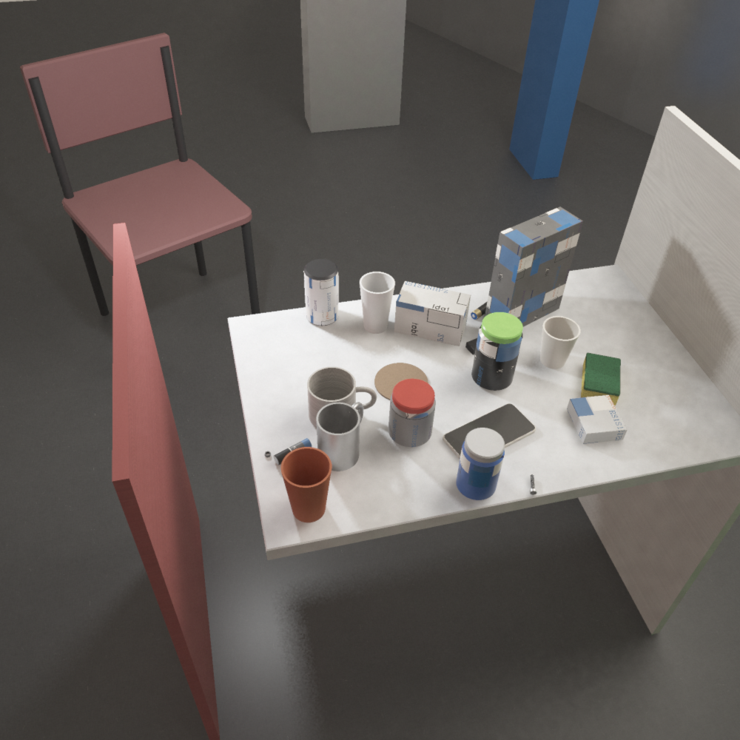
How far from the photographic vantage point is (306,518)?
43.81 inches

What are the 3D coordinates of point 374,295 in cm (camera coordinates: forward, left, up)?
(135.8, -0.9, 14.0)

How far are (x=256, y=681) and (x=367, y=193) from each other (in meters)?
2.083

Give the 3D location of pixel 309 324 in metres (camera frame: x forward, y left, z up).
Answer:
(1.454, 0.121, 0.091)

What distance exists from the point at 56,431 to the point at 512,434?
1.458 metres

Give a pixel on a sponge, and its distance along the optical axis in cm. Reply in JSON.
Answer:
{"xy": [601, 377], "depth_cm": 132.4}

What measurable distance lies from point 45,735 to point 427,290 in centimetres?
123.2

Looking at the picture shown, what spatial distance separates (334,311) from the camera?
1435mm

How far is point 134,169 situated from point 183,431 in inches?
62.15

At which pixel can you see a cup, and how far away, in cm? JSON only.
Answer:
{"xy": [305, 473], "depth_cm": 112.6}

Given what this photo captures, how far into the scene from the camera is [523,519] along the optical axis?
194.6cm

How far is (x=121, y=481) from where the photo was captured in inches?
34.84

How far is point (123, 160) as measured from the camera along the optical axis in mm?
3237

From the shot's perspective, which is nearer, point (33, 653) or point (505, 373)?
point (505, 373)

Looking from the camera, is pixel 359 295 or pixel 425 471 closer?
pixel 425 471

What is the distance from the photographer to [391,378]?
1346 millimetres

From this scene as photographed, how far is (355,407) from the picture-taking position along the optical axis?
3.904 feet

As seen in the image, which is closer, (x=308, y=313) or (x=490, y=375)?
(x=490, y=375)

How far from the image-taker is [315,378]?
49.52 inches
